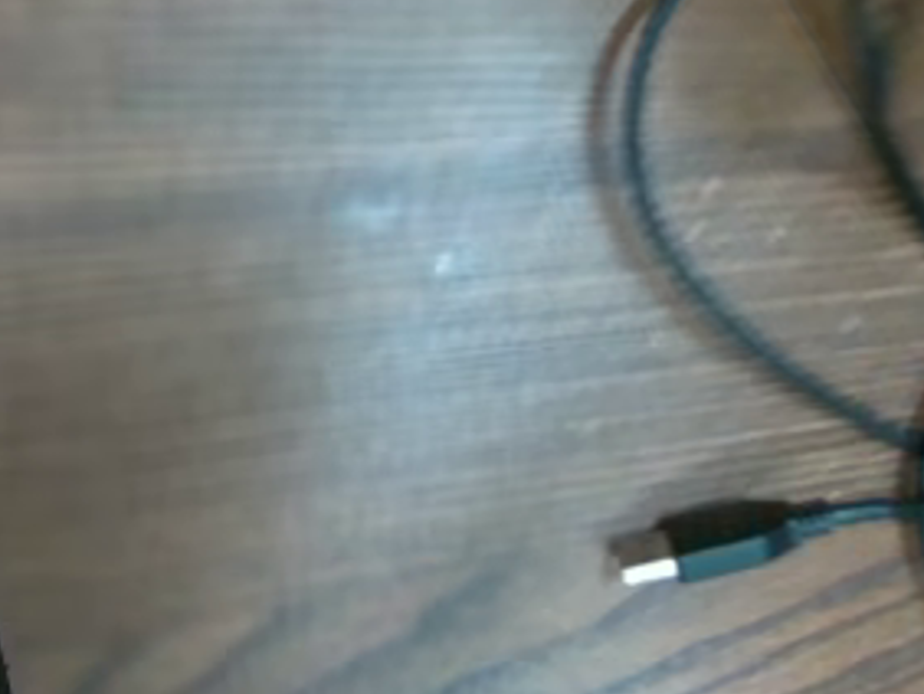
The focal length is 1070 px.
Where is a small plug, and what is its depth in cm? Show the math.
Location: (712, 541)
Endpoints: (618, 562), (807, 520)
Size in pixels = √((807 − 618)² + (562 − 520)²) = 194 px
True size ≈ 4.7 cm
Distance = focal length × true size ÷ size in pixels = 1070 × 4.7 ÷ 194 = 25.9 cm
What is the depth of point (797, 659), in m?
0.255
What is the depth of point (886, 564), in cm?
26.1
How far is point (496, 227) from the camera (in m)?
0.239
